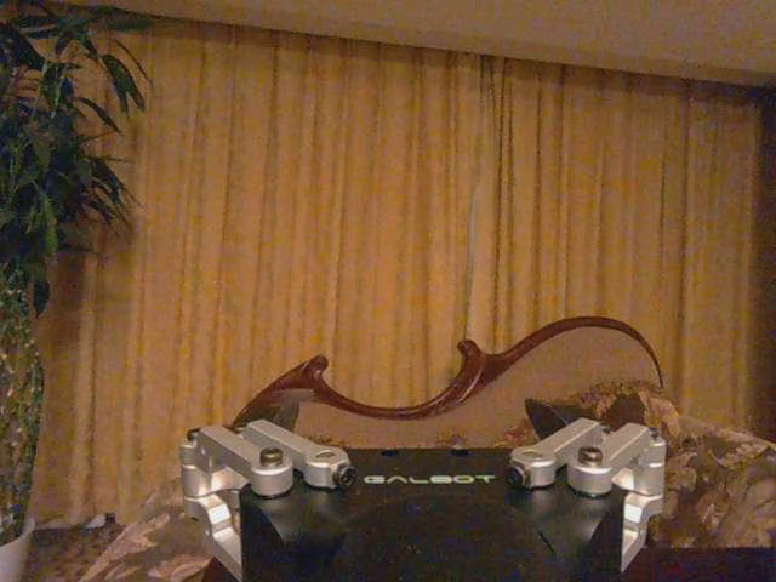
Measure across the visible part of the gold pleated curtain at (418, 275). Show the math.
Real span ≈ 333.7 cm
Opposite edges: (80, 268), (750, 283)
Span in the image = sqrt((750 - 80)^2 + (283 - 268)^2) = 670 px
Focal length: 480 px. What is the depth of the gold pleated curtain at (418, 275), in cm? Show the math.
Depth = focal length * real span / span in the image = 480 * 333.7 / 670 = 239.1 cm
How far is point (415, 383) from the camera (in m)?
2.322
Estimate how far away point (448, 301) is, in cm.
229.9
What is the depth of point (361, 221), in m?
2.265
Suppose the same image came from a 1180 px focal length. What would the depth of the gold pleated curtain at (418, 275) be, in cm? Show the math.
Depth = focal length * real span / span in the image = 1180 * 333.7 / 670 = 587.7 cm
